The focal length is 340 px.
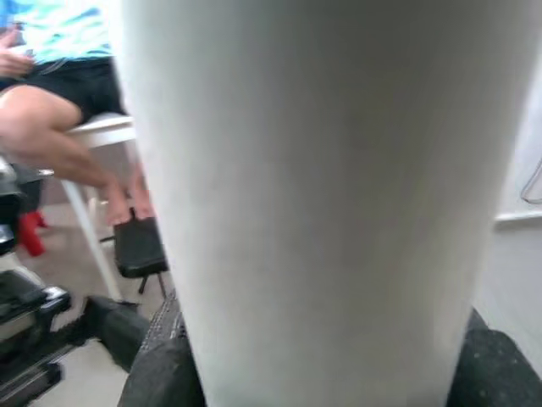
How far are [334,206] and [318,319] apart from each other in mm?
19

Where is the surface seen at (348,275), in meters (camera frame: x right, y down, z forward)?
(0.011, 0.011, 0.051)

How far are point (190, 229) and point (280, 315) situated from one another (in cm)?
2.0

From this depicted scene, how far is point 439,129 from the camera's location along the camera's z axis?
0.142 feet

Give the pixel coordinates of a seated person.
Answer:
(51,84)

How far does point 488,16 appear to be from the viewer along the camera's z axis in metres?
0.040

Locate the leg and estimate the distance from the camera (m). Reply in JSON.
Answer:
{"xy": [322, 195], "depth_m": 0.046}

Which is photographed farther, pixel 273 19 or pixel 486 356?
pixel 486 356

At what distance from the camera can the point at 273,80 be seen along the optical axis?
0.137 ft

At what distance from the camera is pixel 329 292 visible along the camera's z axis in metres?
0.052

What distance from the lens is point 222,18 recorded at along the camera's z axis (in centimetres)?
4.1

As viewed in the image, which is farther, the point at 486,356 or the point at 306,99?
the point at 486,356

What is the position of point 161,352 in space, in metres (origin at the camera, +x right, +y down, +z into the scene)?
(-0.021, 0.028, 0.063)

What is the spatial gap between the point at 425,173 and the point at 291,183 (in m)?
0.018

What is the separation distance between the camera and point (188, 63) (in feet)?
0.142

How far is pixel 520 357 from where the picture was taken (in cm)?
6.4

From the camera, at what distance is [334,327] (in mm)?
54

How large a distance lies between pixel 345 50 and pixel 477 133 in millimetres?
21
